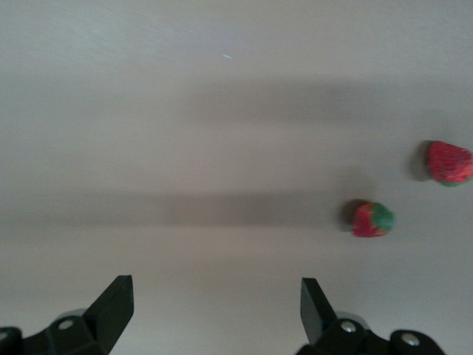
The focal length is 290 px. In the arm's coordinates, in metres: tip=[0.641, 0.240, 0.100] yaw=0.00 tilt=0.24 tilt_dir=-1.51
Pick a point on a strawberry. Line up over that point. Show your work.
Strawberry: at (448, 160)
Going straight down, the gripper lands at: (223, 204)
Offset right in the picture ≈ 0.185 m
Offset up in the picture ≈ 0.044 m
Picture right, in the arm's axes = (cos(yaw), sin(yaw)) = (cos(0.00), sin(0.00)) = (1.000, 0.000)
Picture up, in the arm's axes = (-sin(yaw), cos(yaw)) = (0.000, 1.000)
Move = offset right × picture right + offset up × picture up = 0.185 × (1.000, 0.000) + 0.044 × (0.000, 1.000) = (0.185, 0.044) m
Target = tip + move = (0.641, 0.240) + (0.185, 0.044) = (0.826, 0.284) m
Length of the move = √(0.185² + 0.044²) = 0.190 m
Already lined up (within 0.02 m)? 0.190 ≥ 0.02, so no
